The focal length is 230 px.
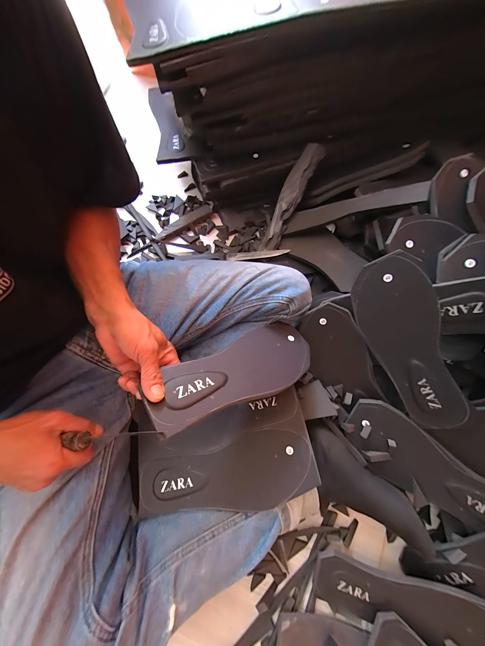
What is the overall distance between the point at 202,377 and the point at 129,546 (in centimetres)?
24.3

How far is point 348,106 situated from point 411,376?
0.510 meters

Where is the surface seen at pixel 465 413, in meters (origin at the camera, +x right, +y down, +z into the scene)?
(0.304, 0.123, 0.312)

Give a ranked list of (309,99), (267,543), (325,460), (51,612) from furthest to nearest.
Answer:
1. (309,99)
2. (325,460)
3. (267,543)
4. (51,612)

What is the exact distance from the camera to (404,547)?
0.372m

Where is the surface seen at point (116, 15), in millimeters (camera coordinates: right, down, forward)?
(-369, -904, 672)

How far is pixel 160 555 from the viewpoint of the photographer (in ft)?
0.949

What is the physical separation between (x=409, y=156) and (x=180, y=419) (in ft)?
2.020

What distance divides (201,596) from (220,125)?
0.732 metres

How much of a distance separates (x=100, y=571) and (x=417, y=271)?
528 millimetres

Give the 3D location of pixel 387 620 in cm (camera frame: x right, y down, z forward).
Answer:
(20.7, 42.5, 32.7)

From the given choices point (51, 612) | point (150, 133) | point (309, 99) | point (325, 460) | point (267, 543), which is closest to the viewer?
point (51, 612)

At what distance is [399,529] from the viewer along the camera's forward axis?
330mm

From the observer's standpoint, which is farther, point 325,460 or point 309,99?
point 309,99

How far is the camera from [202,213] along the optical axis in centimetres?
56.9

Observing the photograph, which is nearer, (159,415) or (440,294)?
(159,415)

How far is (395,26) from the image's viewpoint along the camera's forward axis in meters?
0.341

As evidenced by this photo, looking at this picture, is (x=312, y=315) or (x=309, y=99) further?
(x=309, y=99)

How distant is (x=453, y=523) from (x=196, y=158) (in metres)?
0.808

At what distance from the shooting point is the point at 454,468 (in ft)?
1.084

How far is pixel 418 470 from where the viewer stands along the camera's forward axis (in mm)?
346

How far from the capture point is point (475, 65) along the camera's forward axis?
1.435 feet

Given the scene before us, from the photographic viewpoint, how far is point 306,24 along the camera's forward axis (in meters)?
0.319
